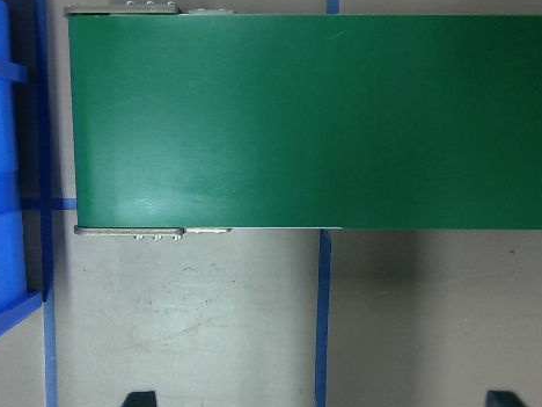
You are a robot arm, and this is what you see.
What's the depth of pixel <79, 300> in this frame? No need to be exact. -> 18 inches
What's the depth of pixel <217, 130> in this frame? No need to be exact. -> 15 inches
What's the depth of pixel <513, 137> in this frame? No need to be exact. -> 15 inches
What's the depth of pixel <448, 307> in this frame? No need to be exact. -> 18 inches
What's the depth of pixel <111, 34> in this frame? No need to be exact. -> 15 inches
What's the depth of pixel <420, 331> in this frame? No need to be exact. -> 18 inches
